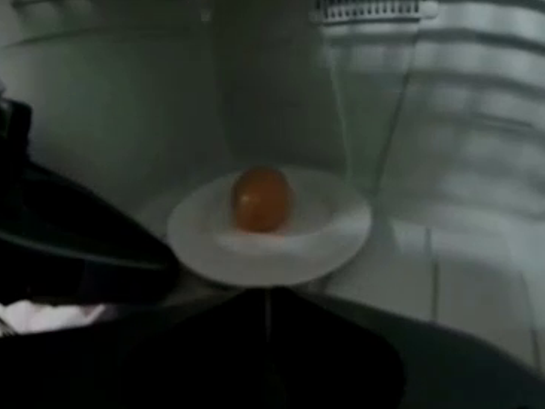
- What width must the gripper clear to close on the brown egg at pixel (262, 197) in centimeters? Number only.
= 4.0
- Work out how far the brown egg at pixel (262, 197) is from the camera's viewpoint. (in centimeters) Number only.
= 14.5
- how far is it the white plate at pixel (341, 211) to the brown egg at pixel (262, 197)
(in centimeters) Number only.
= 5.6
